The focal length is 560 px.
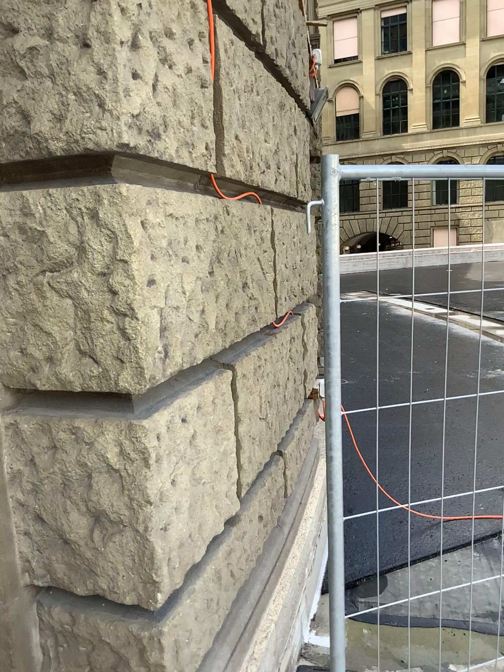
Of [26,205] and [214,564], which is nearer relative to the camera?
[26,205]

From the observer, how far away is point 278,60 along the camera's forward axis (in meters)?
2.38

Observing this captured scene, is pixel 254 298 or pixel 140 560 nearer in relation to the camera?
pixel 140 560

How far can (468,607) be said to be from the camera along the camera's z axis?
2.57 m

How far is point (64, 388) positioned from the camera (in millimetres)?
1272

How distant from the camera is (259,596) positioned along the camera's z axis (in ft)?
6.70

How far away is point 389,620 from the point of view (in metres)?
2.77

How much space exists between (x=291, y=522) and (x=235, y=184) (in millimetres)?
1512

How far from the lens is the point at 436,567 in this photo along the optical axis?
2835 millimetres

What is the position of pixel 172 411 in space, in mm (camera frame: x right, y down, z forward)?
(-193, 183, 1364)

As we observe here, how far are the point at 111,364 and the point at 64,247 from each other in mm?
270

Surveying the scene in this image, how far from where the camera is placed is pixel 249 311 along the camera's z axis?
1948 mm

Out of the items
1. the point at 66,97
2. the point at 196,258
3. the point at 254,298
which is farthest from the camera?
the point at 254,298

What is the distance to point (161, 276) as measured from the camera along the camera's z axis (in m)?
1.30

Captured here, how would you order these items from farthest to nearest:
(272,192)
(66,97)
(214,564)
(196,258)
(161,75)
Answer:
(272,192)
(214,564)
(196,258)
(161,75)
(66,97)

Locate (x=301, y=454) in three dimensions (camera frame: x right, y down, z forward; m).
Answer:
(0.25, 0.59, 2.81)

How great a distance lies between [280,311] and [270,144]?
0.68m

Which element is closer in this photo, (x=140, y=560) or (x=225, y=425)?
(x=140, y=560)

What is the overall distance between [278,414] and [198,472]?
2.86ft

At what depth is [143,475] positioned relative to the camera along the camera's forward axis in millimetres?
1253

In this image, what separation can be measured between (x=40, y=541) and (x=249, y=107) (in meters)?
1.51

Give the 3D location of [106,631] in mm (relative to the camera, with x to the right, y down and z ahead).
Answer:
(-352, 714, 1365)

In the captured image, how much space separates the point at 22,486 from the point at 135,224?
698 mm
